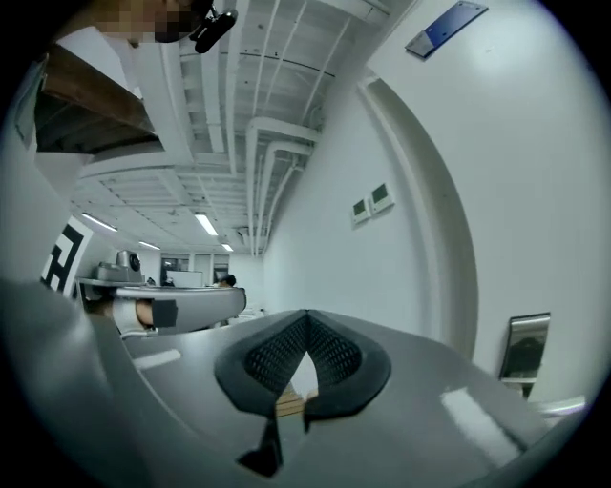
point (x=422, y=318) depth from viewpoint - 27.6 cm
point (x=389, y=315) observed depth - 37.3 cm
farther of point (x=426, y=284) and point (x=305, y=112) - point (x=305, y=112)
camera depth of point (x=315, y=265) - 92.2 cm
point (x=333, y=270) distance to camera - 70.8 cm
point (x=358, y=263) depth estimate - 54.0 cm
